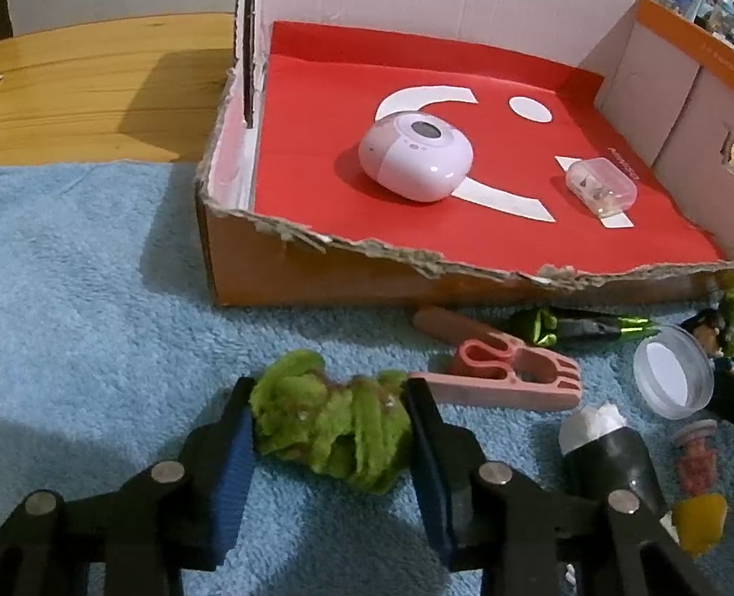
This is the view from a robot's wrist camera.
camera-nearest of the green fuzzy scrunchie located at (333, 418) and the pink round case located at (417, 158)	the green fuzzy scrunchie
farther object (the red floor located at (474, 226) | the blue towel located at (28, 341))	the red floor
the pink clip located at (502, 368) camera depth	13.3 cm
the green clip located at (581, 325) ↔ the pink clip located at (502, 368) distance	3.4 cm
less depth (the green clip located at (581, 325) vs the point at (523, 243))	the green clip located at (581, 325)
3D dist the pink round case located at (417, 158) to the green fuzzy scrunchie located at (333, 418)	11.2 cm
